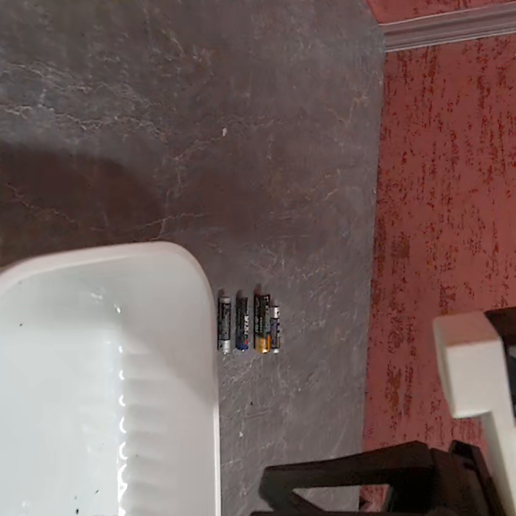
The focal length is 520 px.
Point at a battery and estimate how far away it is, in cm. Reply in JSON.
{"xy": [242, 301], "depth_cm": 45.0}
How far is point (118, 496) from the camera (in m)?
0.321
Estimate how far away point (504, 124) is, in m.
0.810
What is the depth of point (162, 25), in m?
0.352
